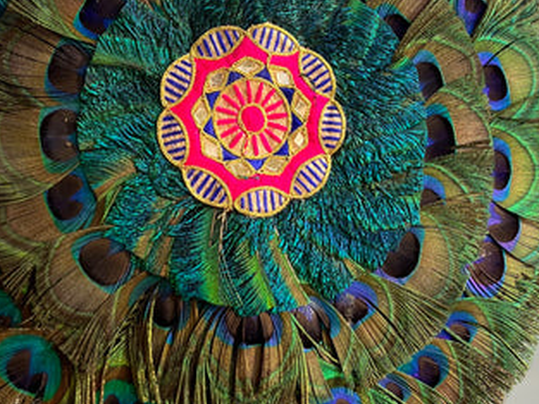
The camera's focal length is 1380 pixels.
The breadth of the decorative center medallion at (250, 119) is about 8.3 centimeters.
The z-distance from the camera to the decorative center medallion at (250, 119) is 60.4 centimeters.
